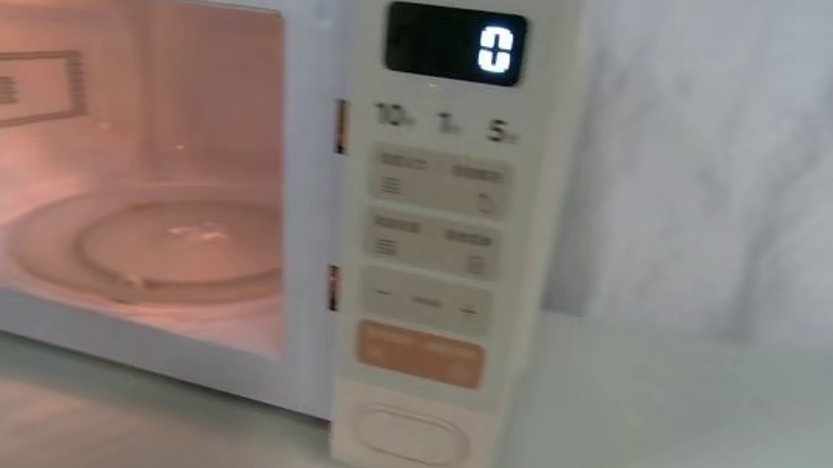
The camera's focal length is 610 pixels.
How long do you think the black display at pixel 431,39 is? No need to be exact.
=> 51 mm
